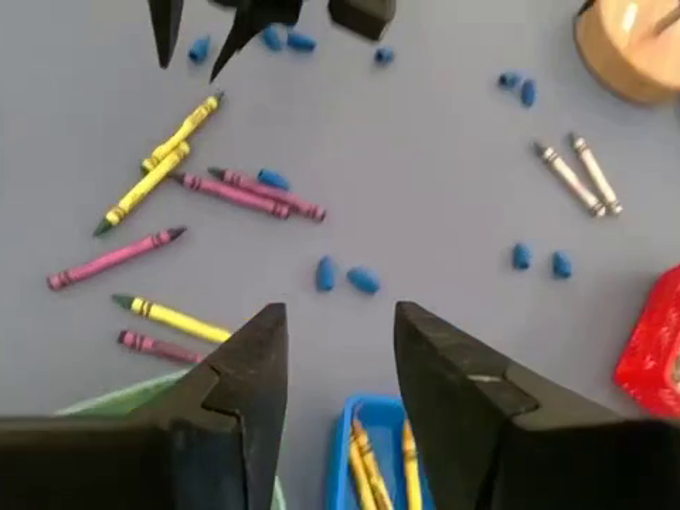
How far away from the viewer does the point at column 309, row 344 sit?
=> 31.9 cm
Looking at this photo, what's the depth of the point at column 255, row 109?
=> 36.0 cm
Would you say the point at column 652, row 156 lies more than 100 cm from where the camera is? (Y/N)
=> N
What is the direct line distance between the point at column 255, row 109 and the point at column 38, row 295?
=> 20.4 cm
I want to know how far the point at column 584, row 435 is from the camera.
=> 4.9 cm
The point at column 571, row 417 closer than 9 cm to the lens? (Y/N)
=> Y
